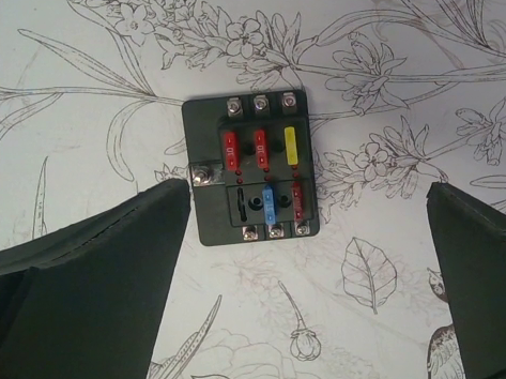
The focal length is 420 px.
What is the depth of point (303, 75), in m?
0.24
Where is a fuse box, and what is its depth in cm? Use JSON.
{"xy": [248, 142], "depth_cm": 22.2}
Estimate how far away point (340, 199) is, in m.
0.25
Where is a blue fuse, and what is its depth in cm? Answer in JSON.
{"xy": [270, 202], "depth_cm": 21.7}
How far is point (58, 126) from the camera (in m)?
0.24
